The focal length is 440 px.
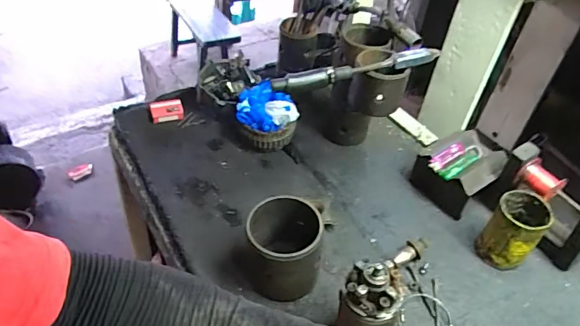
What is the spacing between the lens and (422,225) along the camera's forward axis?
0.77 metres

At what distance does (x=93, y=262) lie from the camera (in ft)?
1.11

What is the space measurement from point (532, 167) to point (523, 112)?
0.66m

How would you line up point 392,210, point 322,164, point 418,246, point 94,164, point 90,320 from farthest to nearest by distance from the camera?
point 94,164 → point 322,164 → point 392,210 → point 418,246 → point 90,320

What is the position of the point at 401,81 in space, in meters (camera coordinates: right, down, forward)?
(0.176, -0.129, 0.692)

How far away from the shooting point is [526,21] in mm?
1122

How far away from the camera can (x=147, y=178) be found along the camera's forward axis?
0.83 m

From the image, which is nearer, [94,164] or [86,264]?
[86,264]

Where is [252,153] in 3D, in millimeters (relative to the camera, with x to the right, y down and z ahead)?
(-77, -20, 905)

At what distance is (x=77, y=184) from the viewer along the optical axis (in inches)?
78.30

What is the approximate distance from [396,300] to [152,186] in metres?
0.51

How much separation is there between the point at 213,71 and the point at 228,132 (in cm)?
14.8

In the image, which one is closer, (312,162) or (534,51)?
(312,162)

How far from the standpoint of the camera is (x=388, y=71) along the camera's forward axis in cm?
69.8

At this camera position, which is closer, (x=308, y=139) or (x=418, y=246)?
(x=418, y=246)

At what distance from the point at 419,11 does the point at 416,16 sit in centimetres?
3.4

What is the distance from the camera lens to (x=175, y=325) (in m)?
0.34

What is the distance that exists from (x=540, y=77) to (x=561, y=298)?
2.253 feet

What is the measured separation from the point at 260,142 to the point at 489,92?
0.77 metres

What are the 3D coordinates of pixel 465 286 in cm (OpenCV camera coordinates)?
(27.5, 19.4, 68.7)

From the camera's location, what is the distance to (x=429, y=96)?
42.83 inches

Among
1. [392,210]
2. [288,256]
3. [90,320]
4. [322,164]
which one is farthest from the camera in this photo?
[322,164]

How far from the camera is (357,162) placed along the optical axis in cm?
88.6
